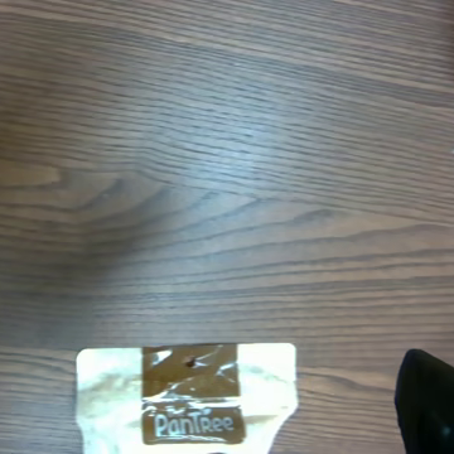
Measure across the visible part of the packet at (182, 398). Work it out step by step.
Real span: about 15.8 cm
Endpoints: (77, 398), (296, 398)
Span in the image = 296 - 77 = 219 px
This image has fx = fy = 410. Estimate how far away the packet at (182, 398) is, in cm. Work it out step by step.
Depth = focal length * real span / span in the image = 410 * 15.8 / 219 = 29.6 cm
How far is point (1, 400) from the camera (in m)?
0.28
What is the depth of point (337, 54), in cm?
26.9
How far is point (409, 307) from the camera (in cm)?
30.8
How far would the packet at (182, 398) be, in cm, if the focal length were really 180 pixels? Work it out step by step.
Depth = focal length * real span / span in the image = 180 * 15.8 / 219 = 13.0 cm
